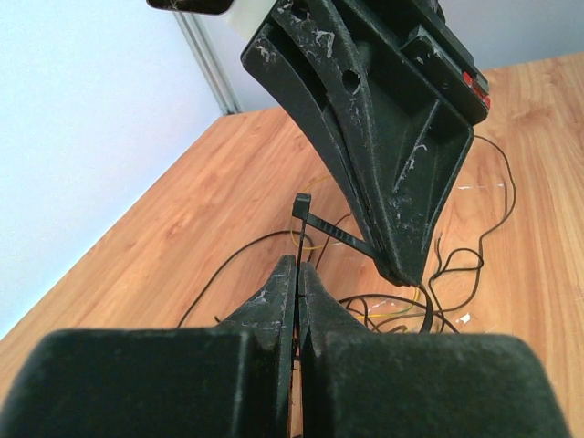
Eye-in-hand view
Is pixel (91, 220) in excess of 25 cm from the lens? Yes or no?
=> Yes.
Please tell me the depth of pixel (13, 305) as seen from the camera.
=> Approximately 48.2 cm.
what's the real distance pixel (51, 265) to pixel (489, 303)
=> Approximately 57.2 cm.
